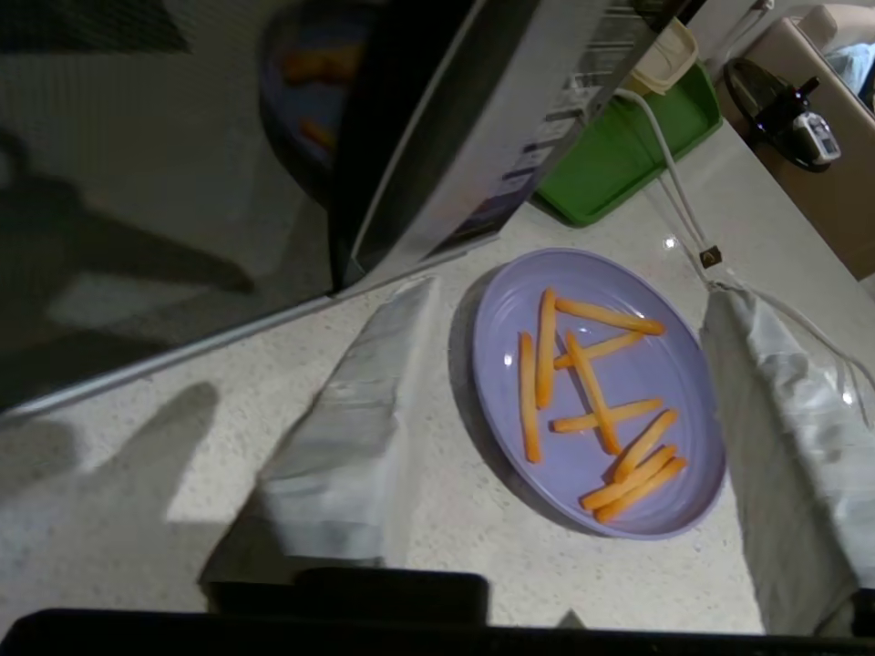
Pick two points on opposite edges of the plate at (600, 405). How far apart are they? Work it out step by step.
Physical size ≈ 19.6 cm
Edges: (549, 250), (645, 538)
Size in the image = √((645 - 549)² + (538 - 250)²) = 304 px
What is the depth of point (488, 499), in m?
0.312
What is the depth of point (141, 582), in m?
0.221
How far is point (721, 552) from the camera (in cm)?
38.5
